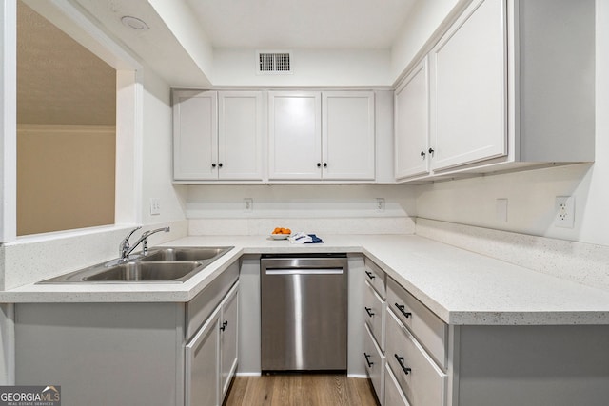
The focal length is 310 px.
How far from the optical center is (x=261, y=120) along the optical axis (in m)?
2.49

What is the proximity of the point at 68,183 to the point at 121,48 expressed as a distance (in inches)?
167

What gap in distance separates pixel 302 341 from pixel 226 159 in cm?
149

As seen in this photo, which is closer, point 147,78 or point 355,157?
point 147,78

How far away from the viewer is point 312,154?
8.19 feet

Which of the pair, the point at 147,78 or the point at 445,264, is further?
the point at 147,78

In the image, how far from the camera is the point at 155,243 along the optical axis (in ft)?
6.95

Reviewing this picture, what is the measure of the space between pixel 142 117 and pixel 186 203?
953 mm

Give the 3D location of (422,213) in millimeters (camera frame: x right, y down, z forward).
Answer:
(1031, 92, 2680)

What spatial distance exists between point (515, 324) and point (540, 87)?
2.80 ft

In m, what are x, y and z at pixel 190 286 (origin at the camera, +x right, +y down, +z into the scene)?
(-0.42, 0.31, 1.14)

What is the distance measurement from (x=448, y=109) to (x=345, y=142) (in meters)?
1.02

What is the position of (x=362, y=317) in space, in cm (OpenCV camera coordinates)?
(39, 78, 208)

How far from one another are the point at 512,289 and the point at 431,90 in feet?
3.92

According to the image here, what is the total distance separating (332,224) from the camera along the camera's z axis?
275 cm

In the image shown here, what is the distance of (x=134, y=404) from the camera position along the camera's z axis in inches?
43.9

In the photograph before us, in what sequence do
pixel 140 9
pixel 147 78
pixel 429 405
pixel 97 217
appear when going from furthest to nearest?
pixel 97 217 → pixel 147 78 → pixel 140 9 → pixel 429 405

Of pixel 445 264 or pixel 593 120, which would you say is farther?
pixel 445 264

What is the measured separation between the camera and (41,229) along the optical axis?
496 cm

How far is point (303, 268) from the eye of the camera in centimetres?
205

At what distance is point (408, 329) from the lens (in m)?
1.23

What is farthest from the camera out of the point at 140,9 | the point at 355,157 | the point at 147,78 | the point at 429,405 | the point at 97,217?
the point at 97,217

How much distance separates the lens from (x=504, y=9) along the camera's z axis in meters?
1.13
